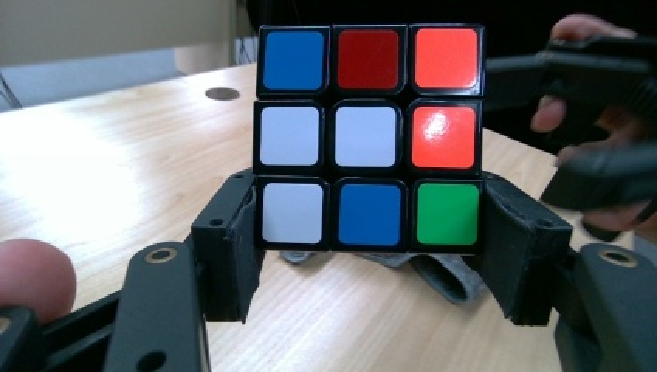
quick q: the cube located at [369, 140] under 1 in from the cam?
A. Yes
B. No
B. No

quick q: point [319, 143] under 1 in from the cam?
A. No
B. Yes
A. No

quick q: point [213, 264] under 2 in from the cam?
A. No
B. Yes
A. No

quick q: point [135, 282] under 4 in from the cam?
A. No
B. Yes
B. Yes

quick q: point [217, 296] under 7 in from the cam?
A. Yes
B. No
A. Yes

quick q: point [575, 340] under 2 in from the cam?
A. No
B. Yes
A. No

